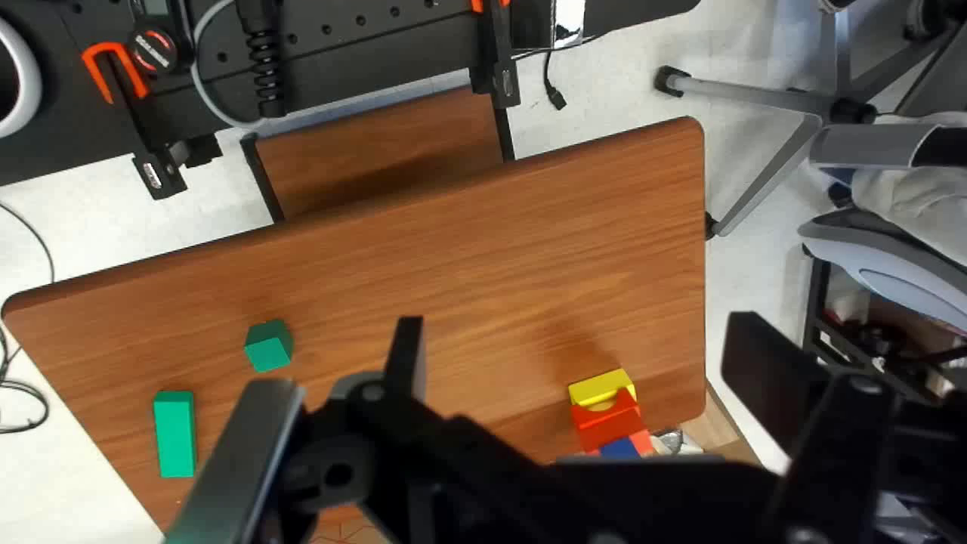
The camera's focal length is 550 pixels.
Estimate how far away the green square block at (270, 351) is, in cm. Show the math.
Real size ≈ 4.0 cm
Edge pixels: (262, 323), (276, 368)
Size in pixels = sqrt((276 - 262)^2 + (368 - 323)^2) = 47 px
Distance from the camera = focal length * real size / size in pixels = 550 * 4.0 / 47 = 46.8 cm
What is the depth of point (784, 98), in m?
1.19
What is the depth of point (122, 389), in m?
0.49
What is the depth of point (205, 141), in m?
0.47
